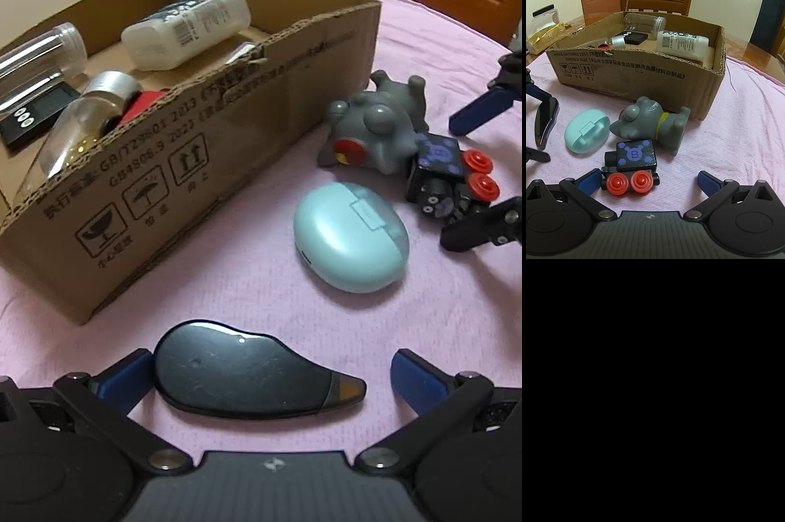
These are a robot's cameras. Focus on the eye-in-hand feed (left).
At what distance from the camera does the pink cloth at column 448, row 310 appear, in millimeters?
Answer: about 160 millimeters
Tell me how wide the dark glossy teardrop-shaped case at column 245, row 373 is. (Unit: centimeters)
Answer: about 3.3 centimeters
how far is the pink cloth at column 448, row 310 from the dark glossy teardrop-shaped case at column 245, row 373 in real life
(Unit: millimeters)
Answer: about 101 millimeters
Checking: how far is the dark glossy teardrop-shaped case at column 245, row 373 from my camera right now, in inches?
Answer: about 5.1 inches
